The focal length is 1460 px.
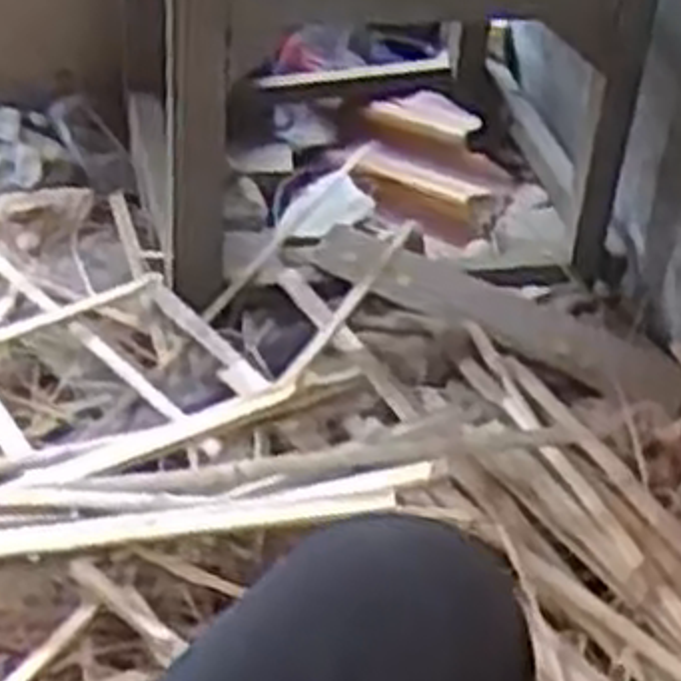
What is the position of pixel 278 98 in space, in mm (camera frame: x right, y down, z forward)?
(-71, -275, 1658)

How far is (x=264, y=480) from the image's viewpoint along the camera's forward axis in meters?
1.133

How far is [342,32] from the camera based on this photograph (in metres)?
1.700

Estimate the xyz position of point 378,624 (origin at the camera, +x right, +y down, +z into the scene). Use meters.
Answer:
(0.015, 0.111, 0.590)

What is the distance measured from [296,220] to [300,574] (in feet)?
3.433

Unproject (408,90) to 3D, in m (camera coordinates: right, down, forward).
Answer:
(0.078, -0.290, 1.686)

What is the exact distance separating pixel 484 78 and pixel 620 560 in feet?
2.194

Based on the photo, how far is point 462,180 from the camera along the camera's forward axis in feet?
5.345

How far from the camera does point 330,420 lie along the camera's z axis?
121.5 centimetres

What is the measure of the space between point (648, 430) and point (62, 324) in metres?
0.530

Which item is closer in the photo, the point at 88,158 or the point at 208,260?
the point at 208,260

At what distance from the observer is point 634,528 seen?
46.03 inches

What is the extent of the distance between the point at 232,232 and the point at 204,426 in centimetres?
34.8

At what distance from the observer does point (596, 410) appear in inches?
50.60

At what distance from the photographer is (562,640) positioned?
107.5 centimetres

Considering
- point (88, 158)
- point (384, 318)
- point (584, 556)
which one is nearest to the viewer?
point (584, 556)

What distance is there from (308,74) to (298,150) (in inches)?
3.51

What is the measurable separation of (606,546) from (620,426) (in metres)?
0.147

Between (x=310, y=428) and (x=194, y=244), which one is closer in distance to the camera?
(x=310, y=428)

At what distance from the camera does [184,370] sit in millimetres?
1311

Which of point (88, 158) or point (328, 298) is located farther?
point (88, 158)

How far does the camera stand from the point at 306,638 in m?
0.593

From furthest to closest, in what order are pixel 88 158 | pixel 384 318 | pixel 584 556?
pixel 88 158
pixel 384 318
pixel 584 556
